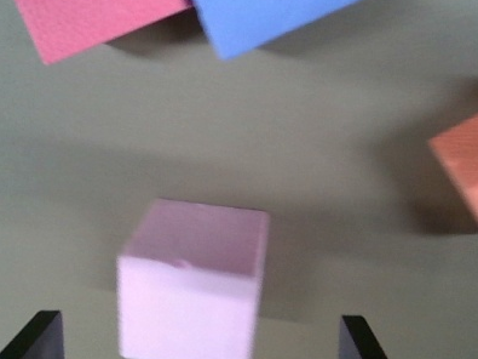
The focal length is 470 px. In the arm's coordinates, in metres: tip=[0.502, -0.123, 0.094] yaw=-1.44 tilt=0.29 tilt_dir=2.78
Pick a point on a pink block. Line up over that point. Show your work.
Pink block: pixel (193, 283)
Where the gripper would land: (223, 264)
Gap right in the picture ~ -0.012 m
Gap up in the picture ~ -0.006 m
Picture right, in the arm's axes = (cos(yaw), sin(yaw)) = (cos(-1.44), sin(-1.44)) = (0.130, -0.991)
Picture up, in the arm's axes = (-sin(yaw), cos(yaw)) = (0.991, 0.130)
Move = gap right * picture right + gap up * picture up = -0.012 * (0.130, -0.991) + (-0.006) * (0.991, 0.130) = (-0.008, 0.011) m
Target = tip + move = (0.502, -0.123) + (-0.008, 0.011) = (0.494, -0.112) m
Length of the move = sqrt((-0.008)**2 + 0.011**2) = 0.014 m
Lined up before moving (within 0.02 m)? 0.014 < 0.02, so yes
